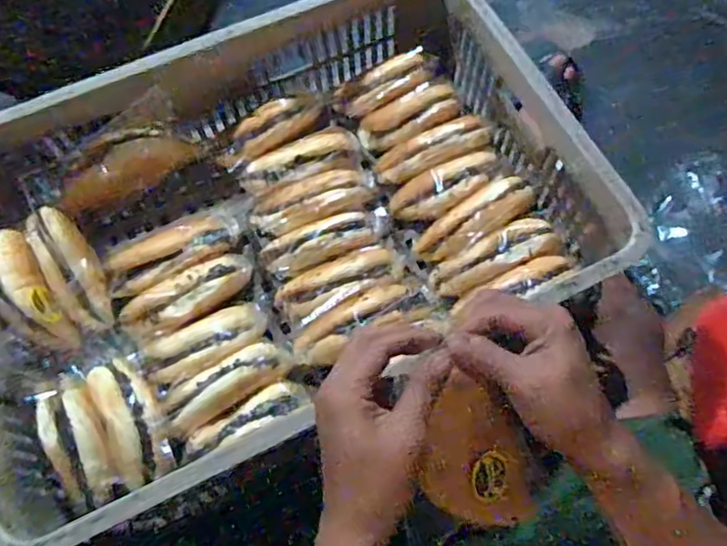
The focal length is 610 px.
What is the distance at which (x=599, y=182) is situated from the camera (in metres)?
0.576

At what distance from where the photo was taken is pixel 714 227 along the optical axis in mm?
980

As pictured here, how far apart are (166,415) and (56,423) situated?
0.313ft

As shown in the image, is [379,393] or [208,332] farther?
[208,332]

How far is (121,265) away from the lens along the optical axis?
0.640m

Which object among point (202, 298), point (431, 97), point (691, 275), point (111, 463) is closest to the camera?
point (111, 463)

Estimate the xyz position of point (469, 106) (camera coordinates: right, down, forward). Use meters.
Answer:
(0.135, -0.211, 0.766)

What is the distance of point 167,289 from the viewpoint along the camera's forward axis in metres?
0.612

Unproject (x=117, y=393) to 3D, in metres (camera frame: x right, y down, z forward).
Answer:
(-0.232, 0.113, 0.582)

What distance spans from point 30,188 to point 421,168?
41.5cm

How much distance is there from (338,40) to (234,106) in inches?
5.87

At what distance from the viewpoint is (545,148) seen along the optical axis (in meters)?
0.639

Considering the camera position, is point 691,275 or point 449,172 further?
point 691,275

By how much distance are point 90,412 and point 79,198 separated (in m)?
0.243

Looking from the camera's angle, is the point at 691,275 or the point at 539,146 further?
the point at 691,275

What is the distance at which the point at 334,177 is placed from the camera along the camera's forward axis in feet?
2.134

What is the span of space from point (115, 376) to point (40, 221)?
0.184 metres

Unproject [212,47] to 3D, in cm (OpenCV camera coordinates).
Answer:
(-16.9, -25.3, 68.7)

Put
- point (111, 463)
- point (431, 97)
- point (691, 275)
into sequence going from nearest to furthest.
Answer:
point (111, 463) → point (431, 97) → point (691, 275)

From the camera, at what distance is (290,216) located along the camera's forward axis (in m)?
0.635

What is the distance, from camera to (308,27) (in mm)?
724

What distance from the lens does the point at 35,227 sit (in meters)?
0.632

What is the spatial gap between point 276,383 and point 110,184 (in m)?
0.303
